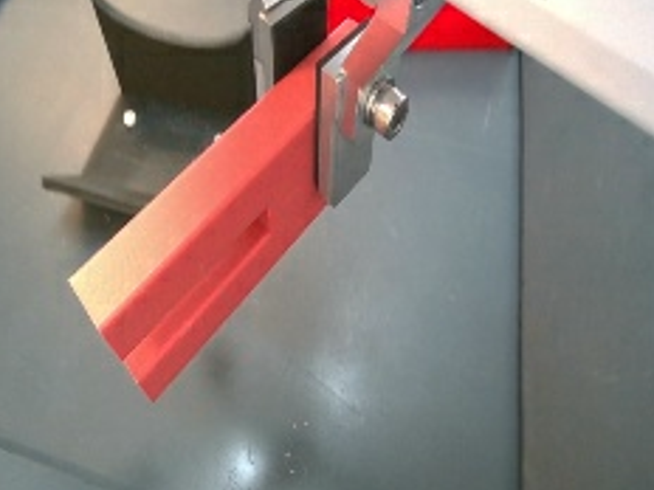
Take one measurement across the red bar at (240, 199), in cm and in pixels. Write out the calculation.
True size ≈ 4.0 cm
Endpoints: (200, 159), (288, 247)
Apparent size = sqrt((288 - 200)^2 + (247 - 159)^2) = 124 px
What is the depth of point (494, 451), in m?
0.258
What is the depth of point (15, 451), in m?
0.258
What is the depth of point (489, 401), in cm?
27.0
